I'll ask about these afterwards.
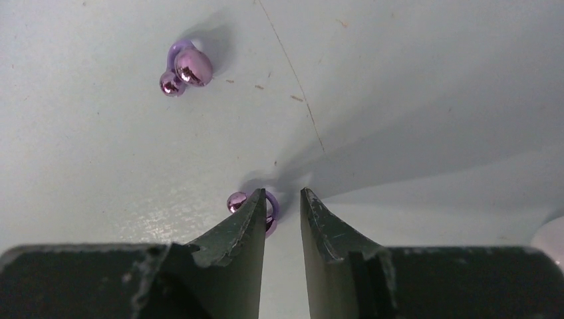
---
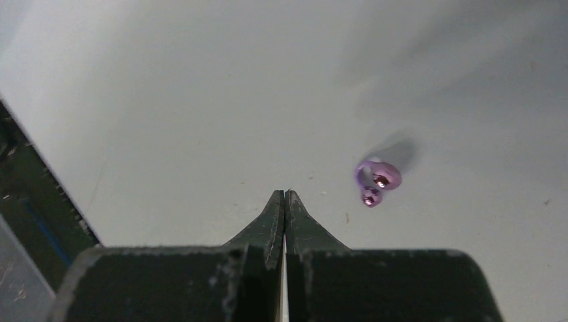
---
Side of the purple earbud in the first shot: left.
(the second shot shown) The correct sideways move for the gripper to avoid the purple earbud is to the left.
